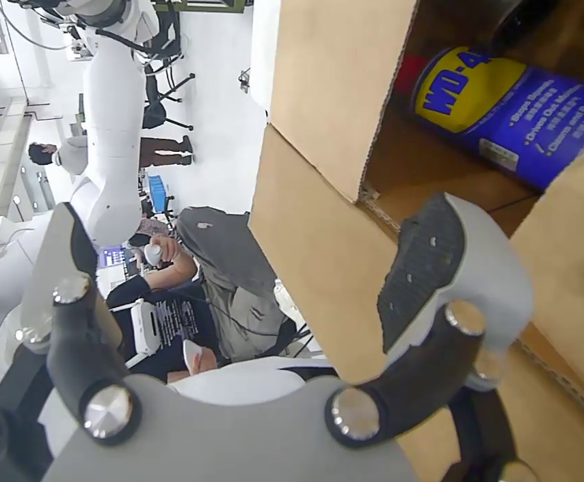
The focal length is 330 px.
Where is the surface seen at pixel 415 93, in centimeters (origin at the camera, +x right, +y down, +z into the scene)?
(9.2, -10.9, 24.2)

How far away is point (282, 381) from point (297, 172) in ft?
1.200

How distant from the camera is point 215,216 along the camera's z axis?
0.972 m

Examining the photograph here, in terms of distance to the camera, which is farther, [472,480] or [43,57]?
[43,57]

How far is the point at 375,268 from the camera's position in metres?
0.199

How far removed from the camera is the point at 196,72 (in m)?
2.637

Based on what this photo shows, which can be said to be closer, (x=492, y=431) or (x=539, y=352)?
(x=492, y=431)

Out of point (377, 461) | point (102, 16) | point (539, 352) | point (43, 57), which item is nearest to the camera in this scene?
point (377, 461)

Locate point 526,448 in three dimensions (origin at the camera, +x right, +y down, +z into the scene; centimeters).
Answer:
(9.6, 8.5, 15.1)

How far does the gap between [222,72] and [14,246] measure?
207.0 centimetres

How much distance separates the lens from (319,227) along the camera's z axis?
0.236 metres

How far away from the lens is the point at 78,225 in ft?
0.320

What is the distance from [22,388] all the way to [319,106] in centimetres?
18.3

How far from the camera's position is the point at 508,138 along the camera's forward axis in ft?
0.670

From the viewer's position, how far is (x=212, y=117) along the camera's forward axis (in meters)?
2.483

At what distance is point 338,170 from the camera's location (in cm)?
19.6

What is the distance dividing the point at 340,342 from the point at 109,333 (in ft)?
0.621
